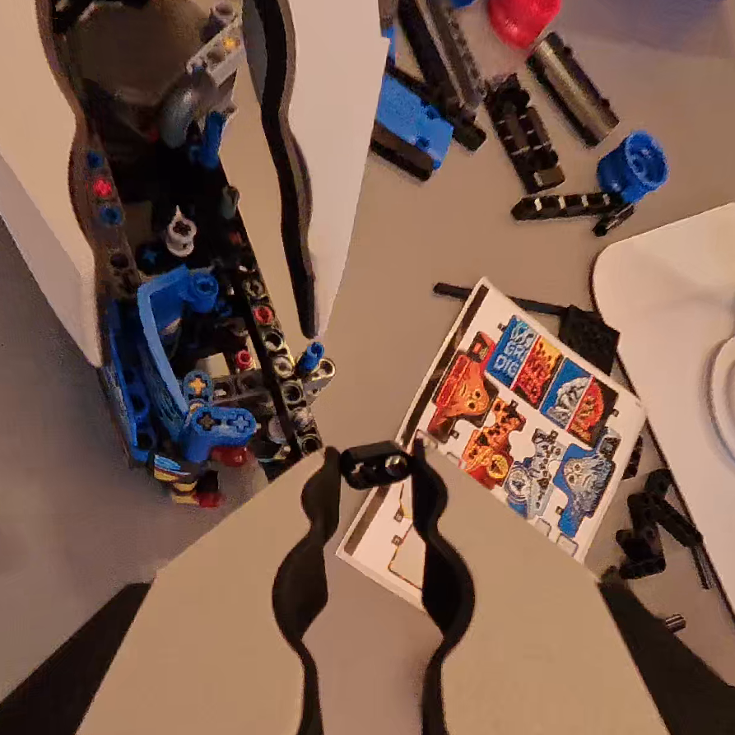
nearer of pixel (174, 39) and pixel (582, 69) ... pixel (174, 39)
pixel (104, 486) depth from viewpoint ... 21.4 centimeters
pixel (714, 70) depth (from camera) ... 46.3 centimeters
depth at pixel (46, 668) ... 7.4 centimeters
closest to lens, pixel (477, 419) or pixel (409, 703) ... pixel (409, 703)
Distance (pixel (714, 70), pixel (104, 486)) ... 44.6 centimeters
